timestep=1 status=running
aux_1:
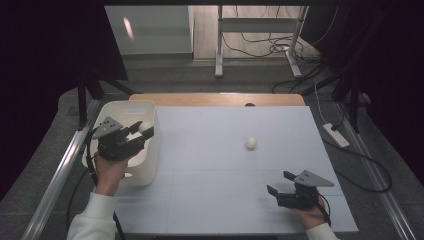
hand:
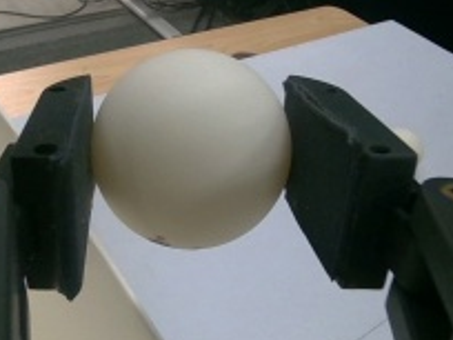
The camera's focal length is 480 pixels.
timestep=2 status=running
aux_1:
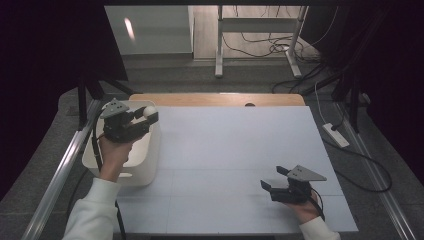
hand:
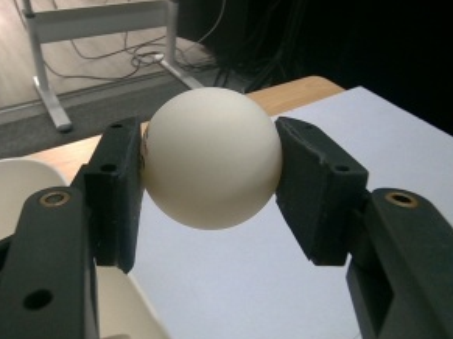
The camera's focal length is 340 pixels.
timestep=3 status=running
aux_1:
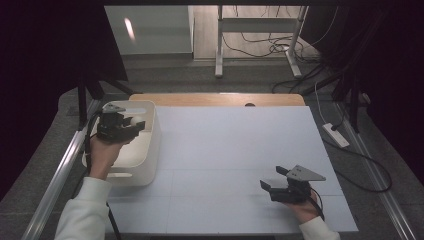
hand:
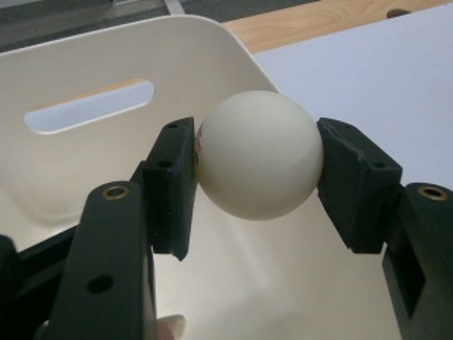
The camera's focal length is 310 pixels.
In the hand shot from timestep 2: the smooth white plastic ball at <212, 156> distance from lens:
0.101 meters.
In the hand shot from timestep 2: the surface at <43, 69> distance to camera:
1.588 meters.
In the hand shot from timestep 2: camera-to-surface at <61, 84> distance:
1.809 meters.
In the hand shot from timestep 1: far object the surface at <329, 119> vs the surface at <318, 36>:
The surface at <318, 36>.
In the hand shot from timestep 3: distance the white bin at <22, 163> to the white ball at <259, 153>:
0.189 meters.
